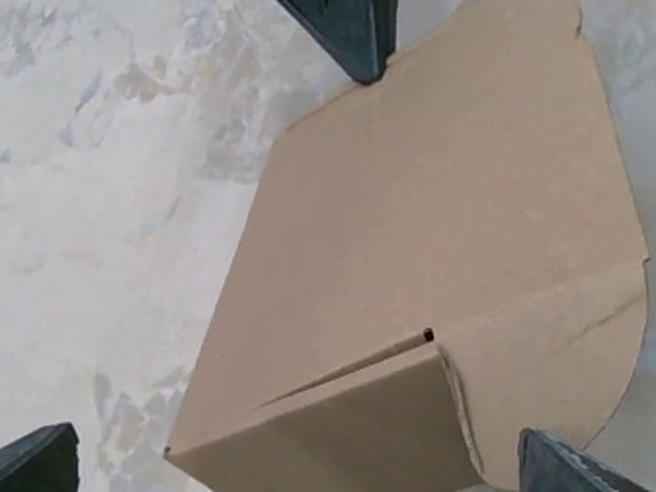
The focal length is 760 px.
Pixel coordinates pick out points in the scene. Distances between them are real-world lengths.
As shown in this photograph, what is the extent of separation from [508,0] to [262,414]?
0.602 feet

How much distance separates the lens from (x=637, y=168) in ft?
1.240

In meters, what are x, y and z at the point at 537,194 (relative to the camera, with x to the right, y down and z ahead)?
(0.053, -0.013, 0.193)

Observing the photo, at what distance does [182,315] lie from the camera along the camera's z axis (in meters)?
0.474

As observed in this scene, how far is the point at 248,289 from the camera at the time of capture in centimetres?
25.5

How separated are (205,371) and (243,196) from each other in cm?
27.4

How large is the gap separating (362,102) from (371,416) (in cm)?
15.8

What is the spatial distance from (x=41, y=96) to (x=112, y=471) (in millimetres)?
368

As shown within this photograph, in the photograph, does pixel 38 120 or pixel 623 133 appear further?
pixel 38 120

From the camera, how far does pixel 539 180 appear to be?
7.74 inches

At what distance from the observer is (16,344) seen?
0.535m

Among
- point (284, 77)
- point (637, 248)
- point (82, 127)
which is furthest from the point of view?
point (82, 127)

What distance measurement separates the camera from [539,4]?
10.68 inches

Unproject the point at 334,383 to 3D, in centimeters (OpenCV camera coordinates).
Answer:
(0.2, 3.5, 18.8)

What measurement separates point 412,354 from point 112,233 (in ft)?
1.329

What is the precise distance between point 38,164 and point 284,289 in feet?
1.486

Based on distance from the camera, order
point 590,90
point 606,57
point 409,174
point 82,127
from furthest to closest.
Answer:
point 82,127
point 606,57
point 409,174
point 590,90

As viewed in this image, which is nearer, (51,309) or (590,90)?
(590,90)

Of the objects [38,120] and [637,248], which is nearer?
[637,248]

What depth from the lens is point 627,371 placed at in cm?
15.2

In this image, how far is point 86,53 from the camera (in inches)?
26.31

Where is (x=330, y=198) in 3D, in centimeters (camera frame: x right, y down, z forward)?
(0.1, -1.6, 26.6)

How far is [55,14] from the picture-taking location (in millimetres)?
727
